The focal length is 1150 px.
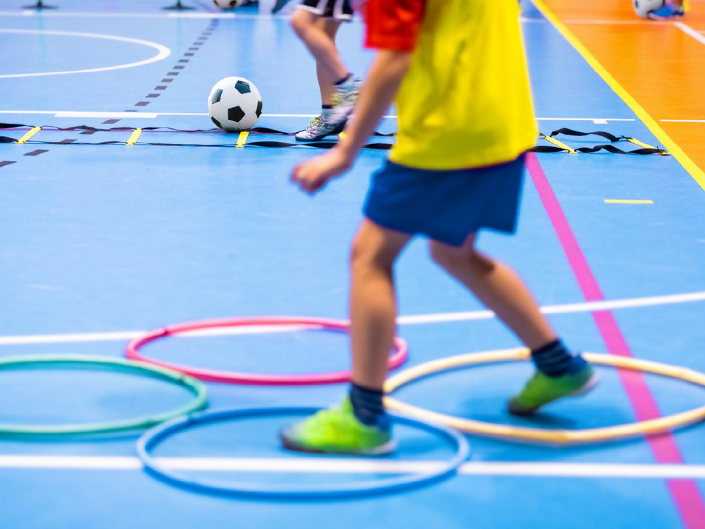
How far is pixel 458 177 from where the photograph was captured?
348 cm

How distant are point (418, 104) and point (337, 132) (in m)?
5.26

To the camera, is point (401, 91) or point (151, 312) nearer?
point (401, 91)

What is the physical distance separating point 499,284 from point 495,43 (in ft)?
2.60

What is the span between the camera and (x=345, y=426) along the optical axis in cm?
361

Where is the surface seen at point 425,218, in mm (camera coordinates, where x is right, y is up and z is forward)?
(218, 139, 3454)

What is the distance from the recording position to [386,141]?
27.7 ft

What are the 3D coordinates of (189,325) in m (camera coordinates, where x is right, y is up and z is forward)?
(-0.66, -0.25, 4.69)

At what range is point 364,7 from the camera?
332 centimetres

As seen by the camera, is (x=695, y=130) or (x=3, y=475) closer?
(x=3, y=475)

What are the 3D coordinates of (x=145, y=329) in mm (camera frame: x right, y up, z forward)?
(-866, -273, 4802)

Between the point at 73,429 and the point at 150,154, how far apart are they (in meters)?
4.69

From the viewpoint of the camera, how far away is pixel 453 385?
13.9 ft

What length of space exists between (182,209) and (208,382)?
2560 mm

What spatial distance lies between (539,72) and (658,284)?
698 cm

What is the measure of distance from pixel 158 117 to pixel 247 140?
117 centimetres

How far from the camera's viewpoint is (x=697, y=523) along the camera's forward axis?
3.23 metres

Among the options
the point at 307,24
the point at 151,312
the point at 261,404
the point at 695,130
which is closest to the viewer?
the point at 261,404

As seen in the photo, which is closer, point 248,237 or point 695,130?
point 248,237

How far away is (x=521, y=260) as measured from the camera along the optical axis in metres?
5.78

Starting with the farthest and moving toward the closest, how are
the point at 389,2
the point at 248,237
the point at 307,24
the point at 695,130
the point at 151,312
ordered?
1. the point at 695,130
2. the point at 307,24
3. the point at 248,237
4. the point at 151,312
5. the point at 389,2

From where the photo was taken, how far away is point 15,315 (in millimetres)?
4929

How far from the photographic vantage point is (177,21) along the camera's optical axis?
1610 centimetres
